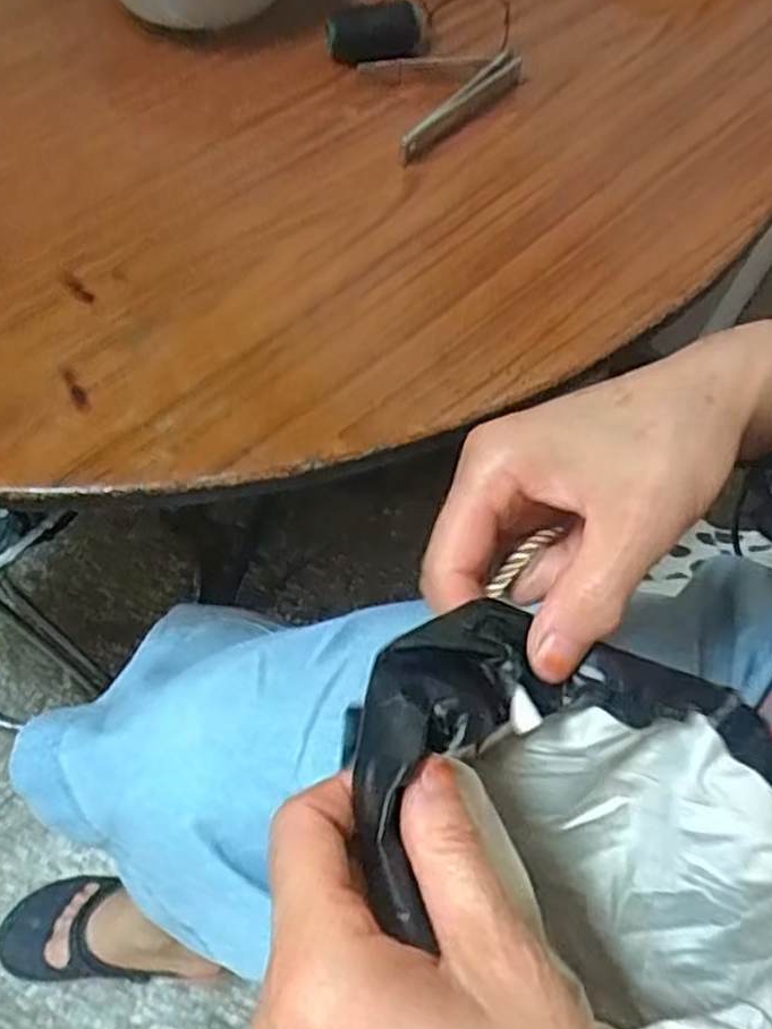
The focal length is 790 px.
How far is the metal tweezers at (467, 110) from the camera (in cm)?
45.0
